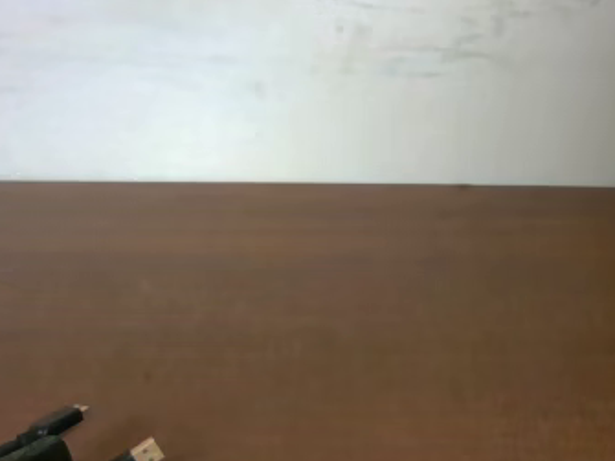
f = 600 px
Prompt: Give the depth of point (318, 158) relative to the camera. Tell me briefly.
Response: Point (318, 158) sits about 62.8 centimeters away.

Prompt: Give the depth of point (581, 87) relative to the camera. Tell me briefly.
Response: Point (581, 87) sits about 57.7 centimeters away.

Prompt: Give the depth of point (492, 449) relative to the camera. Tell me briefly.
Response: Point (492, 449) sits about 30.8 centimeters away.

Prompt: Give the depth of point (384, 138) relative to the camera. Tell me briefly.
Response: Point (384, 138) sits about 61.5 centimeters away.

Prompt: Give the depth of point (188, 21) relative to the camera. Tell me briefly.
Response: Point (188, 21) sits about 57.8 centimeters away.

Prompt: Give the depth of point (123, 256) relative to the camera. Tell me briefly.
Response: Point (123, 256) sits about 51.3 centimeters away.

